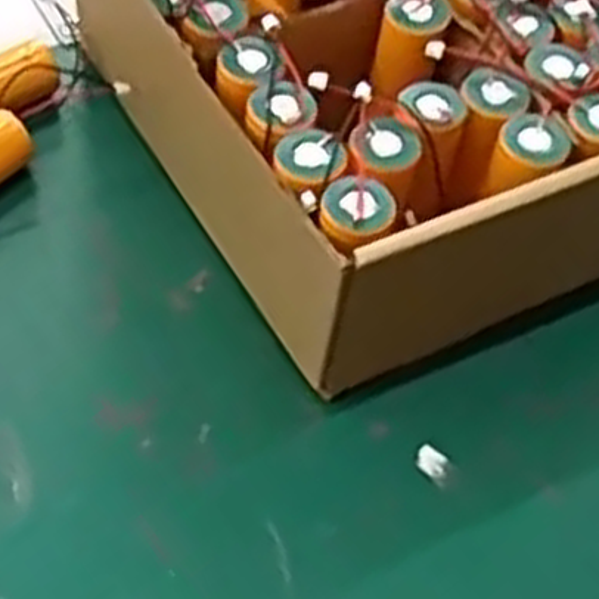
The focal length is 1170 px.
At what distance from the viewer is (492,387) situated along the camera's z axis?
1.321 ft

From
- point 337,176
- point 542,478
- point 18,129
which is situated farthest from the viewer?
point 18,129

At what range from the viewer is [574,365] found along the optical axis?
0.414 m

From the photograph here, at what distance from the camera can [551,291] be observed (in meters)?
0.424

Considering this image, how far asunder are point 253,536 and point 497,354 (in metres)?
0.111

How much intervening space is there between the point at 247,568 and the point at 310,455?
4.5 cm

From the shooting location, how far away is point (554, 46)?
0.397 metres

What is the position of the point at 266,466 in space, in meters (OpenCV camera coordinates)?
(-0.011, 0.054, 0.373)

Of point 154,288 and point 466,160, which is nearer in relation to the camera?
point 466,160

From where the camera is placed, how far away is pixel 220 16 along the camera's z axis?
0.388 meters

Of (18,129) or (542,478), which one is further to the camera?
(18,129)

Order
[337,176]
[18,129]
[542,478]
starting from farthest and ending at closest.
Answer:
[18,129], [542,478], [337,176]

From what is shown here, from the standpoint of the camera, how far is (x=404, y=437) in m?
0.385

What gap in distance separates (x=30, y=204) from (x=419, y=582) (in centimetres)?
19.6

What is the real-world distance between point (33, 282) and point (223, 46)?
0.105 meters

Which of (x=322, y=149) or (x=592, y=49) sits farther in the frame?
(x=592, y=49)

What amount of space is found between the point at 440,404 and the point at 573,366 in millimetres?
52

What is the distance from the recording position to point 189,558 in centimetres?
35.2

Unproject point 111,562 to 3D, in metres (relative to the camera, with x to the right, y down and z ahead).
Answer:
(-0.057, 0.080, 0.348)

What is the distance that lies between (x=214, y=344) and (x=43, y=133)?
0.115 metres

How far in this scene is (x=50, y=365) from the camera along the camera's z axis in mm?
383

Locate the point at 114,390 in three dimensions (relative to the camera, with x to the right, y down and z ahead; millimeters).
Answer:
(-61, 30, 381)

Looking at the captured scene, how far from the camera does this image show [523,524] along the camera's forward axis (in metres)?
0.373
